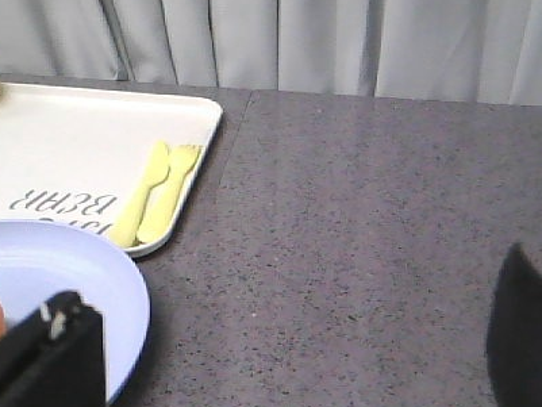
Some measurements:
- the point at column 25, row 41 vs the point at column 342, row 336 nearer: The point at column 342, row 336
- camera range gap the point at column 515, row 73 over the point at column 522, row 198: 0.13m
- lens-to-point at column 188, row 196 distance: 0.58m
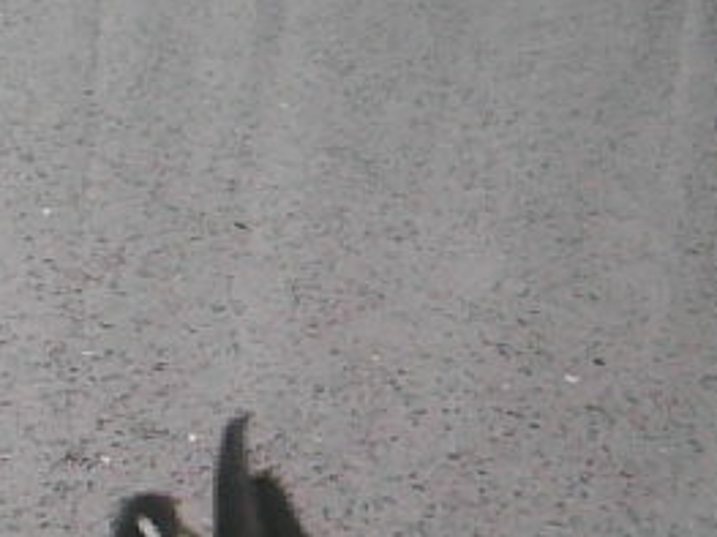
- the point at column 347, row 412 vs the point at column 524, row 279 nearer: The point at column 347, row 412
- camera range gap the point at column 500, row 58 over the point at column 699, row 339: 0.17m
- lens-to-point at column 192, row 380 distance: 0.39m
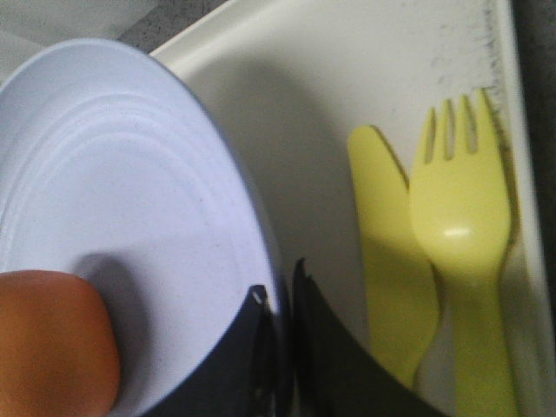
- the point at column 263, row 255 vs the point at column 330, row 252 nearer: The point at column 263, row 255
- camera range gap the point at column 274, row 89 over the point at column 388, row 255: 0.06m
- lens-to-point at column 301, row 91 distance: 0.17m
